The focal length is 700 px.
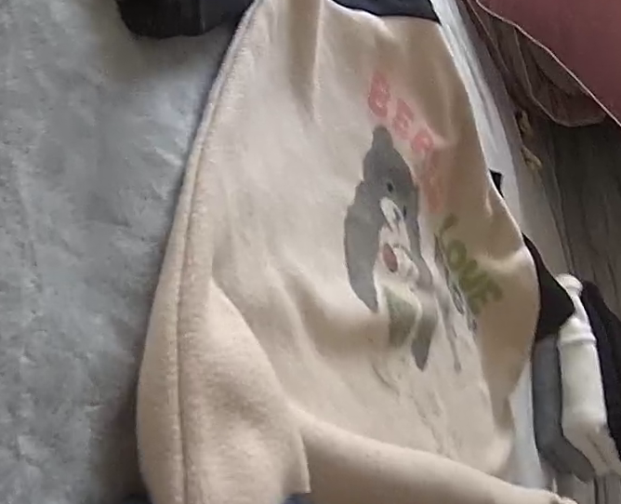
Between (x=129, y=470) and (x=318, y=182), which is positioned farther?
(x=318, y=182)

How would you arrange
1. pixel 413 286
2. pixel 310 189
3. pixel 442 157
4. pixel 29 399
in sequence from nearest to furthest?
1. pixel 29 399
2. pixel 310 189
3. pixel 413 286
4. pixel 442 157

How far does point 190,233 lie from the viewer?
180mm

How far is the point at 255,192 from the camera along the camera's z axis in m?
0.216

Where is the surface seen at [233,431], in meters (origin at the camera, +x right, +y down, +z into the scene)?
(-0.017, 0.039, 0.150)

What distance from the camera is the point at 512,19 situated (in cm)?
92.2

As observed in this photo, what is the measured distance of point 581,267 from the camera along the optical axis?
3.623 ft

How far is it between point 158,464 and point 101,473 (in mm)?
15

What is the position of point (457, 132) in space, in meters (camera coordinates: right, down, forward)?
(0.089, -0.073, 0.410)

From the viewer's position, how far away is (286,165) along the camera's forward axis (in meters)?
0.240

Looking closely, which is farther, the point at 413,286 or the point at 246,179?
the point at 413,286

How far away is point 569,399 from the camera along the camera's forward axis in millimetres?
665

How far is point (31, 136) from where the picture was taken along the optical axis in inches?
5.82

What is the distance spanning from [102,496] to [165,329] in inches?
1.57

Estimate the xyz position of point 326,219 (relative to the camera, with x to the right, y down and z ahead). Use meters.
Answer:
(0.006, -0.012, 0.256)

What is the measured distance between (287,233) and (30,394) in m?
0.115

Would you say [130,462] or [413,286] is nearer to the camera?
[130,462]

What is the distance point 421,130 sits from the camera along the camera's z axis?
1.237 feet

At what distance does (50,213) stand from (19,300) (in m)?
0.024

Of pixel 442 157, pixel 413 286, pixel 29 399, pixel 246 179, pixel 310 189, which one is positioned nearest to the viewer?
pixel 29 399

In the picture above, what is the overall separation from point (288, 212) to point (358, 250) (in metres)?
0.050

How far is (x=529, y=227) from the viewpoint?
2.846 ft

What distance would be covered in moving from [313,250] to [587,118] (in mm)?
1088
